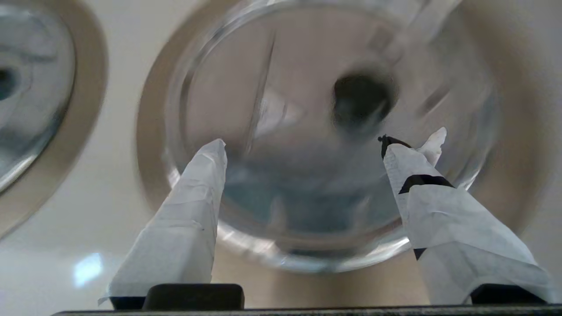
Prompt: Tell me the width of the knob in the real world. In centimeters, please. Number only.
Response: 4.5

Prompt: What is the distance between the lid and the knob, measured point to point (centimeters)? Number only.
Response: 4.4

